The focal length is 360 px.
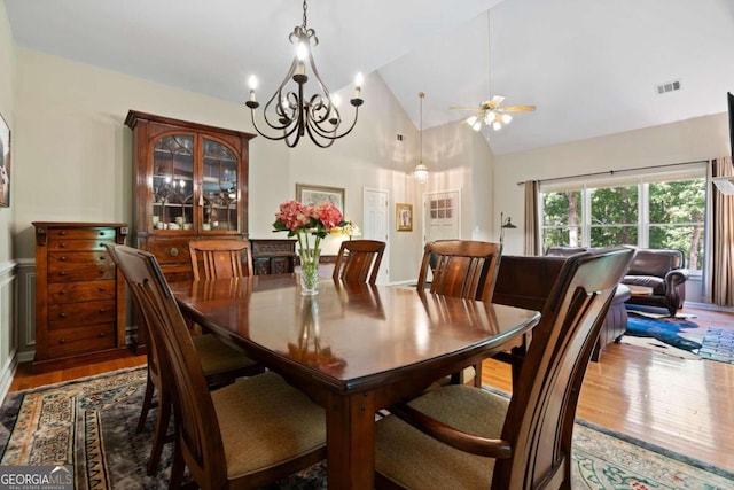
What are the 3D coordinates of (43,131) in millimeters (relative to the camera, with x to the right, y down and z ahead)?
(-2868, -1005, 3154)

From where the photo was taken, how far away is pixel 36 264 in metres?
2.76

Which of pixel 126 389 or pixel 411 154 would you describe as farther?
pixel 411 154

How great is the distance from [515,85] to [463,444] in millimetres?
6220

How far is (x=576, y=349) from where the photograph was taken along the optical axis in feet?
2.73

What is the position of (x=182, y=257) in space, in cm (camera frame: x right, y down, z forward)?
(-180, 12, 348)

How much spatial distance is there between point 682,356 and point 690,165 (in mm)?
3629

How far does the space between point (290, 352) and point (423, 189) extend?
6764mm

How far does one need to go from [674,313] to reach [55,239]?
6.80 m

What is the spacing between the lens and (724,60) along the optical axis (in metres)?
4.38

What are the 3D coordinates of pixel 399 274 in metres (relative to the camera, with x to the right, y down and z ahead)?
(0.65, 0.59, 7.05)

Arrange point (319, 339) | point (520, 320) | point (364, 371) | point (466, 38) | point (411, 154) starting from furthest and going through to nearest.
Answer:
point (411, 154) → point (466, 38) → point (520, 320) → point (319, 339) → point (364, 371)

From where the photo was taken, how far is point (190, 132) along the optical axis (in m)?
3.54

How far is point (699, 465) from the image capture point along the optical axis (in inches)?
64.2

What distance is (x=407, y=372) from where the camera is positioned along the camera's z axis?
2.56 ft

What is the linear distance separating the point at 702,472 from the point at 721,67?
5.25 m

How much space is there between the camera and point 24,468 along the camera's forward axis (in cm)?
143

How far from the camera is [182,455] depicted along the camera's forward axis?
1.17 m

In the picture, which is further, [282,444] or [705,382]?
[705,382]

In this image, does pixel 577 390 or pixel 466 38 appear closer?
pixel 577 390

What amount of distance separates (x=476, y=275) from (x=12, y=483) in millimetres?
2063

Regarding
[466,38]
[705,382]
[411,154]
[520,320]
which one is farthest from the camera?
[411,154]

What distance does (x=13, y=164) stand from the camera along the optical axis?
116 inches
